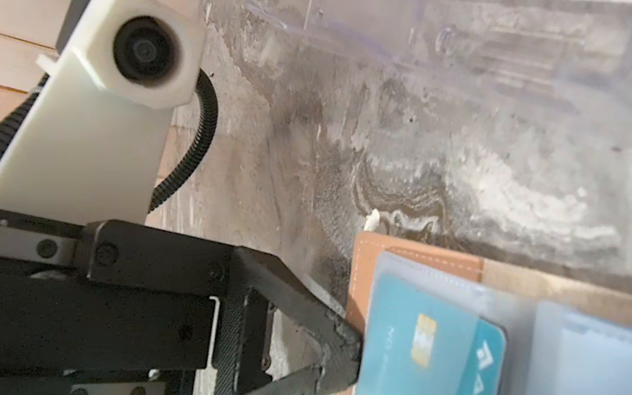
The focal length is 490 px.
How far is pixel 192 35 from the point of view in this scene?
175mm

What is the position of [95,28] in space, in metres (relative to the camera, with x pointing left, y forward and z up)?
(0.063, 0.162, 0.046)

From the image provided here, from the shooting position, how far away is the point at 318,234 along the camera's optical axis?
20.0 centimetres

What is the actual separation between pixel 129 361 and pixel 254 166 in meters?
0.14

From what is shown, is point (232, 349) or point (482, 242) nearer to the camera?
point (482, 242)

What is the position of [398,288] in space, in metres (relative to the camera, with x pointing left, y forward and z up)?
(-0.023, 0.130, -0.023)

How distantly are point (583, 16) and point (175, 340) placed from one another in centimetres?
16.0

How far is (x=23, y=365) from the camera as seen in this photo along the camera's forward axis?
0.15m

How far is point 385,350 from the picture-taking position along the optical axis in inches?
5.14

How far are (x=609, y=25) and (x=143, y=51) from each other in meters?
0.14

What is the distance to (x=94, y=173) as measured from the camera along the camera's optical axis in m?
0.17

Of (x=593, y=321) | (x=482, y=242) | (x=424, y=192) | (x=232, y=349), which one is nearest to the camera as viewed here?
(x=593, y=321)

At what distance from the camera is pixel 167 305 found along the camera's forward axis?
0.598 feet

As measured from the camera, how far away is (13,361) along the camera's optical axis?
0.489 ft

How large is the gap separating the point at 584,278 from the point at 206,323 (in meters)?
0.14

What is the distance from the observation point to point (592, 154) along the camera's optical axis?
0.286ft

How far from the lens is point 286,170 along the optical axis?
0.24 meters

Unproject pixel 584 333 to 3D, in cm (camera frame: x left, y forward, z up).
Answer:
(-4.9, 8.1, -2.3)

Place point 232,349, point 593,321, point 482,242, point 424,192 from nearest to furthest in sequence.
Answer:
1. point 593,321
2. point 482,242
3. point 424,192
4. point 232,349

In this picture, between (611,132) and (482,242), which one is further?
(482,242)

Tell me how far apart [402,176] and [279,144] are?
119mm

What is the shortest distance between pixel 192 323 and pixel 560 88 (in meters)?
0.15

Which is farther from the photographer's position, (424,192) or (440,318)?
(424,192)
